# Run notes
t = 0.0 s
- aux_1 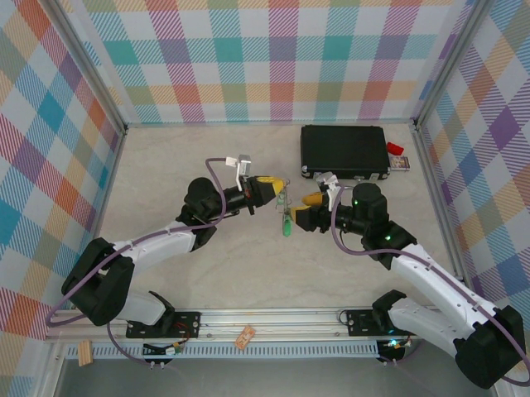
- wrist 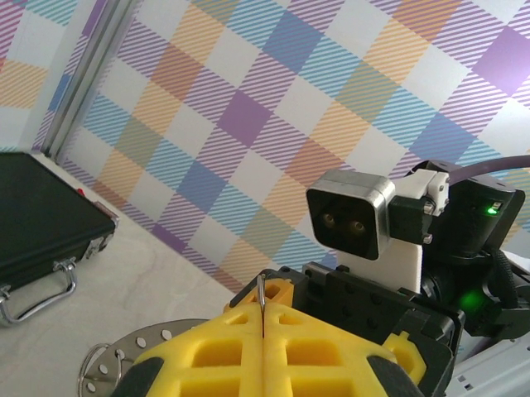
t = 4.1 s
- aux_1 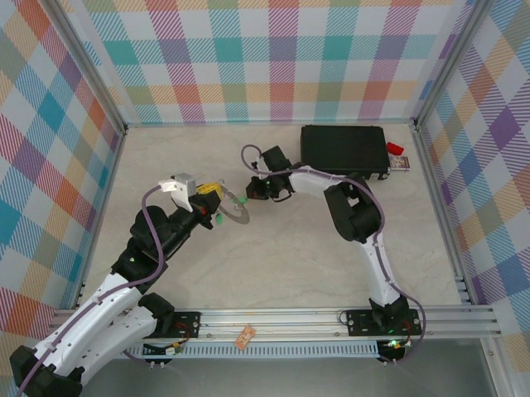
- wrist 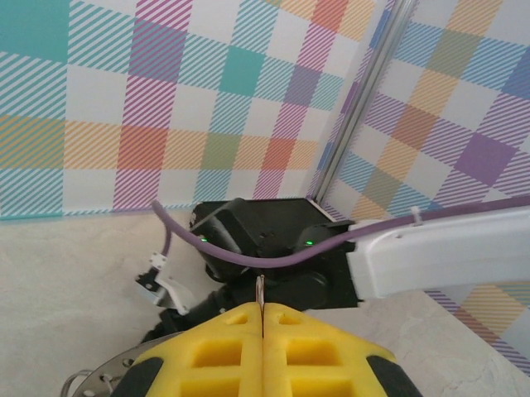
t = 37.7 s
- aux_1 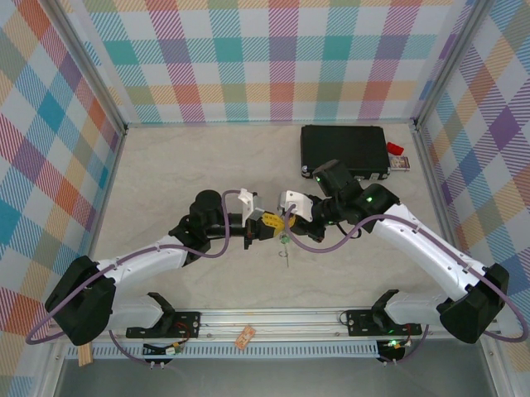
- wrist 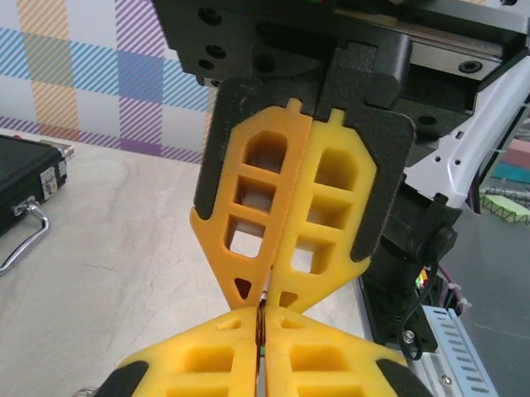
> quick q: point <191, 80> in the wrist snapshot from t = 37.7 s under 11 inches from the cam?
No.
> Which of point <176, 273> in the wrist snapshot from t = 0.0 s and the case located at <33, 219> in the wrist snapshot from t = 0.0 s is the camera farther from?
Point <176, 273> in the wrist snapshot from t = 0.0 s.
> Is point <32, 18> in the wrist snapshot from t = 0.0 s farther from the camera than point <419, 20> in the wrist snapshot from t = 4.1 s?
No.
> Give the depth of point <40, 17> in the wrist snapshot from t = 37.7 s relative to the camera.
23.4 inches.
